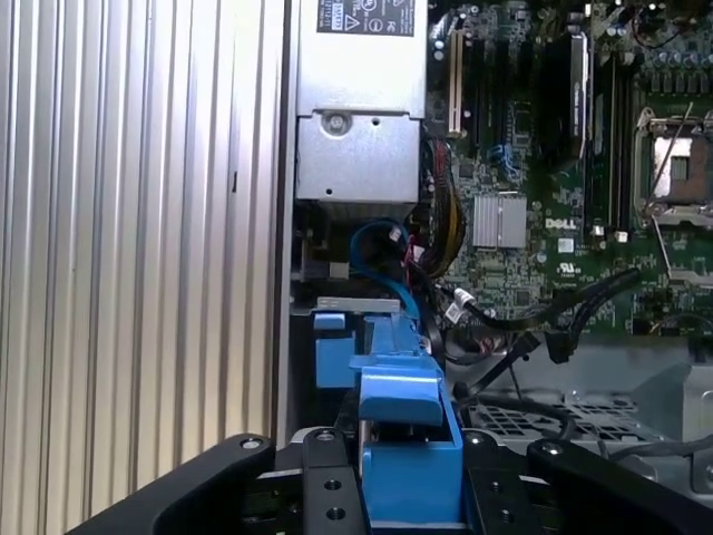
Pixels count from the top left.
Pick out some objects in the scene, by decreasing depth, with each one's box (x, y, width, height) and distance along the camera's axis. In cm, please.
- green motherboard: [427, 2, 286, 333]; 36.9 cm
- black cable: [446, 352, 45, 15]; 36.8 cm
- blue cable: [488, 144, 30, 34]; 36.1 cm
- black cable: [477, 395, 100, 45]; 31.5 cm
- black cable: [407, 260, 32, 53]; 29.1 cm
- blue cable: [350, 220, 70, 100]; 27.9 cm
- black cable: [416, 298, 32, 71]; 27.8 cm
- black cable: [609, 435, 104, 26]; 25.7 cm
- black cable: [569, 269, 73, 73]; 24.1 cm
- silver power supply: [296, 0, 132, 221]; 22.3 cm

